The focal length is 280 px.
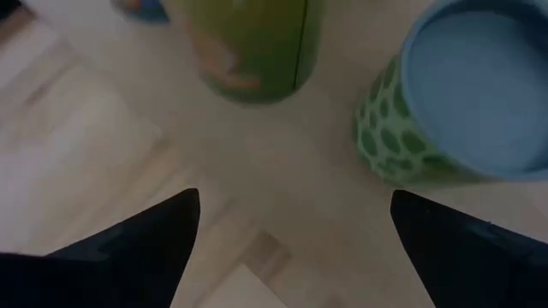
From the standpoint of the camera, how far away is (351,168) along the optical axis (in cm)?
14.1

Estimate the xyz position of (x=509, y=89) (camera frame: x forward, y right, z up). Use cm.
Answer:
(9.1, 7.7, 2.2)

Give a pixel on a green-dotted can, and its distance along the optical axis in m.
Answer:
[479,85], 0.092 m

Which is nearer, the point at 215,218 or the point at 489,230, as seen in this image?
the point at 489,230

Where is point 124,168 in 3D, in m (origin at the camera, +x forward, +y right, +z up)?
(0.187, -0.103, -0.008)

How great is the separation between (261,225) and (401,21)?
13.7cm

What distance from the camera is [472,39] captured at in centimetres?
9.4

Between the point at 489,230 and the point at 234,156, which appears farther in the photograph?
the point at 234,156

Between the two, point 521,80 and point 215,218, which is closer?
point 521,80

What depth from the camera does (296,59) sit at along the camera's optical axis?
118 millimetres

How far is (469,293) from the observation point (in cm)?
7.1

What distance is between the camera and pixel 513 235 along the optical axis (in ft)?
0.227

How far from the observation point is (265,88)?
0.132 metres

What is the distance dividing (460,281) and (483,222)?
18 mm

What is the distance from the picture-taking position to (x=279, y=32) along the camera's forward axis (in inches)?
3.77

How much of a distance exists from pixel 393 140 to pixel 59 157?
0.693ft

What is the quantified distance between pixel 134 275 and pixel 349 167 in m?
0.106

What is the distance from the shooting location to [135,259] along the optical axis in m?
0.064
